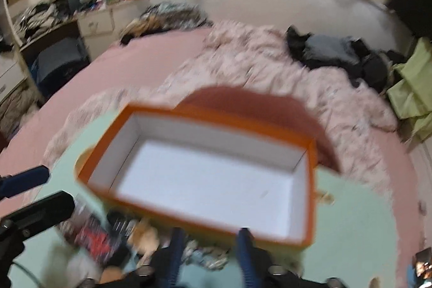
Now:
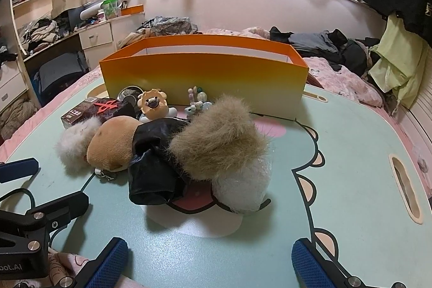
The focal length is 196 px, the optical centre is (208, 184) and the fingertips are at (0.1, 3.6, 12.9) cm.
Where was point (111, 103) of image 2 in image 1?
[102, 239]
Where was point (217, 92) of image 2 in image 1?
[210, 234]
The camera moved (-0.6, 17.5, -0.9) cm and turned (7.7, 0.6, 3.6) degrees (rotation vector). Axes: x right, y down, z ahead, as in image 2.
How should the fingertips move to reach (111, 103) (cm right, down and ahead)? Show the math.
Match in image 1: (102, 239)
Lens distortion: too large to triangulate
Estimated depth ~ 17.4 cm
Right of the camera ~ -10.2 cm
Down from the camera ~ -8.6 cm
From the fingertips = (right, down, depth) - fingertips = (-10.2, -8.6, 17.4) - (0.1, 3.6, 12.9) = (-10.3, -12.2, 4.5) cm
Between the fingers? no
